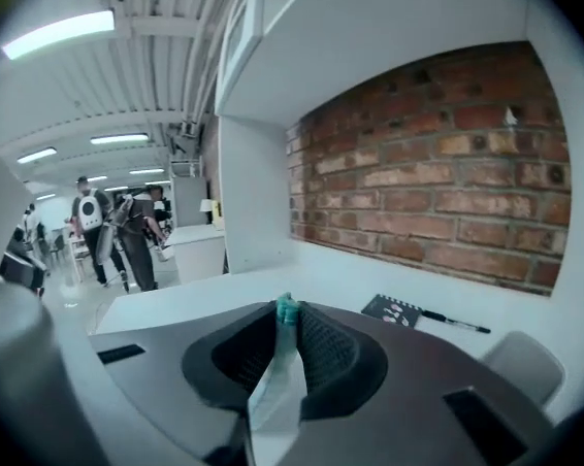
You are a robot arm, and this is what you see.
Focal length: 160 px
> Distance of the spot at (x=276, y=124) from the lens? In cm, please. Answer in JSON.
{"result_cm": 48.9}
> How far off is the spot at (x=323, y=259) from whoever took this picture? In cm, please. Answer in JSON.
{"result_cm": 45.7}
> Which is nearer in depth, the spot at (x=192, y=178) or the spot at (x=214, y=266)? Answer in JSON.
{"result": "spot at (x=214, y=266)"}
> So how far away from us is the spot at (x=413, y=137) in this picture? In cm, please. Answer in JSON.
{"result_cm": 26.6}
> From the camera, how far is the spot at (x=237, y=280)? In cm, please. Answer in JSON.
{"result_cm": 43.8}
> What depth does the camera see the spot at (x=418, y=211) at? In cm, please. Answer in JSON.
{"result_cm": 29.7}
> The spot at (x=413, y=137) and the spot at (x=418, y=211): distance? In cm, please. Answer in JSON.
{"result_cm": 17.2}
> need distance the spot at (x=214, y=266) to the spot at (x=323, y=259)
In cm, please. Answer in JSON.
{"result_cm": 110.3}
